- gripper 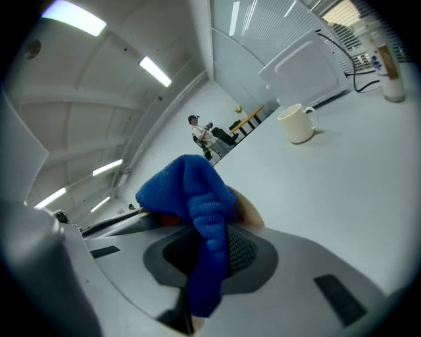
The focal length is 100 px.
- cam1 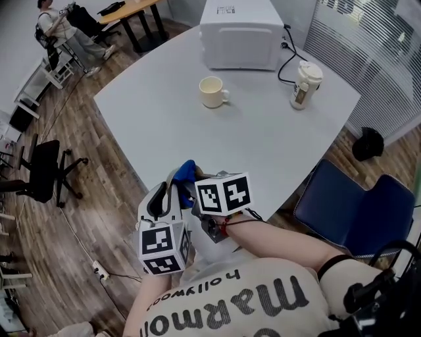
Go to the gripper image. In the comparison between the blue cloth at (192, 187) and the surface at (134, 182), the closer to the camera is the blue cloth at (192, 187).
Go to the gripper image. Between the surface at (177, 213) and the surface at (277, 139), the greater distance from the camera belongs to the surface at (277, 139).
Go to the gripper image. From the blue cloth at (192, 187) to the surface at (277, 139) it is 16.3 inches.
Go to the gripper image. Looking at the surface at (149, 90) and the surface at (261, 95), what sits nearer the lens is the surface at (261, 95).
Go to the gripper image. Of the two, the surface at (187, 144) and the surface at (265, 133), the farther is the surface at (187, 144).
